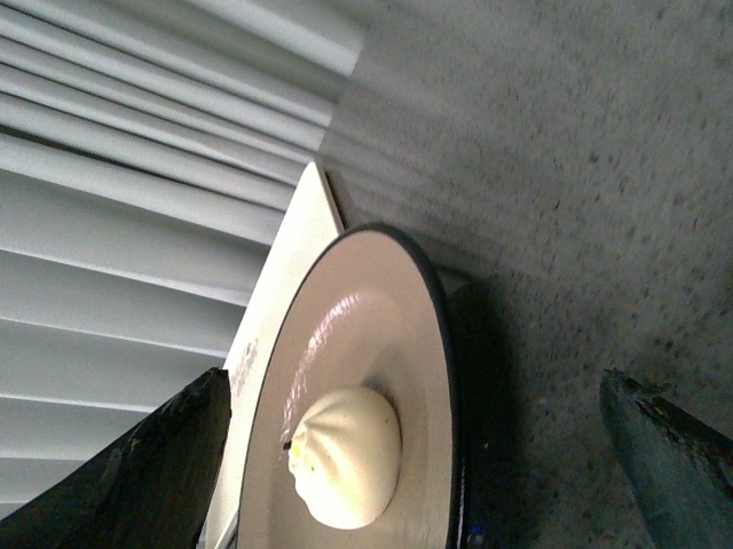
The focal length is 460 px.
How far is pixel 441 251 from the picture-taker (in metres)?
0.248

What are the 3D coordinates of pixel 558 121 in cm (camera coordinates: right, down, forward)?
(8.0, -6.6, 19.0)

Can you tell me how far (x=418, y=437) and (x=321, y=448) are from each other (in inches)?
1.53

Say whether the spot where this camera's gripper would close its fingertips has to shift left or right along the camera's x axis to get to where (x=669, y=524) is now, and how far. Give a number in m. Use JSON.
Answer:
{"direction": "right", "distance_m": 0.045}

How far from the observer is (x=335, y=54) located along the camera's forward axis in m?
0.519

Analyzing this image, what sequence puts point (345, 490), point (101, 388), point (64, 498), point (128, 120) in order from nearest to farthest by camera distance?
point (64, 498) < point (345, 490) < point (128, 120) < point (101, 388)

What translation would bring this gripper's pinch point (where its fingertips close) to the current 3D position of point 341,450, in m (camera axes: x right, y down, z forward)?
(-0.018, 0.044, 0.077)

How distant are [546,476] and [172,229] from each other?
1.912 feet

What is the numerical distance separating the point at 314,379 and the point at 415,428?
117 mm

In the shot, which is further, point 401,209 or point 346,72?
point 346,72

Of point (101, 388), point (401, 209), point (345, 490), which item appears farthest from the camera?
point (101, 388)

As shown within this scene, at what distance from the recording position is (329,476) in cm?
17.7

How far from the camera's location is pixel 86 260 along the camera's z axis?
57.0 cm

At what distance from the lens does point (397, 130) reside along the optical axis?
1.159ft

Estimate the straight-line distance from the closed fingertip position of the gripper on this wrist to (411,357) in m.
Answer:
0.093

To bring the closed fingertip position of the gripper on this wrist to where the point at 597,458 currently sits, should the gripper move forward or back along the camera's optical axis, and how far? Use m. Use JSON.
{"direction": "forward", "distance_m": 0.036}

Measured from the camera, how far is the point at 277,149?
0.563m

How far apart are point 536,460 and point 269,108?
1.621 ft

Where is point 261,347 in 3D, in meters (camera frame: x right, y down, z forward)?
(-0.126, 0.081, 0.549)

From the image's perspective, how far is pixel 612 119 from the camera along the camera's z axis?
16.4 centimetres

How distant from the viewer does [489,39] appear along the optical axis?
259mm

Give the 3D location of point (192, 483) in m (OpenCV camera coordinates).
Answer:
(-0.032, 0.037, 0.083)

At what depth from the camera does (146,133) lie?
516mm

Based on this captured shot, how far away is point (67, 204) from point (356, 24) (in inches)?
16.12

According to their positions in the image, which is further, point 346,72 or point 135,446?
point 346,72

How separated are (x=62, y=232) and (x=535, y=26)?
1.868 ft

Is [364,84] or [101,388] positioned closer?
[364,84]
